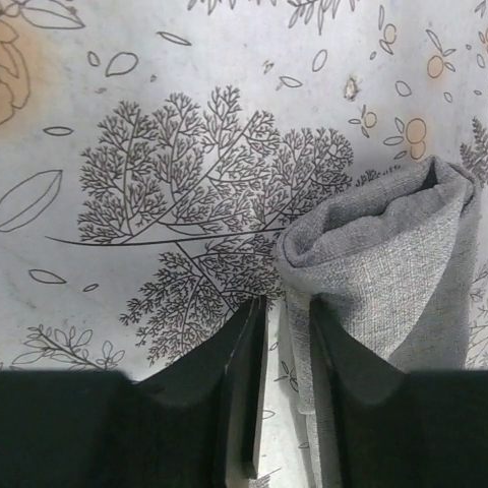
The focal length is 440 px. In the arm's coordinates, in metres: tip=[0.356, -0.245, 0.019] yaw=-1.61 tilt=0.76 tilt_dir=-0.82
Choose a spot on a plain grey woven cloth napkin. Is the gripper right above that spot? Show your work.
Plain grey woven cloth napkin: at (376, 253)
Going straight down, the gripper lands at: (284, 303)
Offset right in the picture ≈ 0.016 m
Offset up in the picture ≈ 0.023 m
Picture right, in the arm's axes = (cos(yaw), sin(yaw)) = (cos(-1.61), sin(-1.61)) = (-0.039, -0.999)
Picture up, in the arm's axes = (-sin(yaw), cos(yaw)) = (0.999, -0.039)
Move = offset right * picture right + offset up * picture up = 0.016 * (-0.039, -0.999) + 0.023 * (0.999, -0.039) = (0.022, -0.017) m
New position = tip + move = (0.356, -0.245) + (0.022, -0.017) = (0.378, -0.262) m
Length of the move = sqrt(0.022^2 + (-0.017)^2) = 0.028 m
Lined up (within 0.02 m)? 0.028 >= 0.02, so no
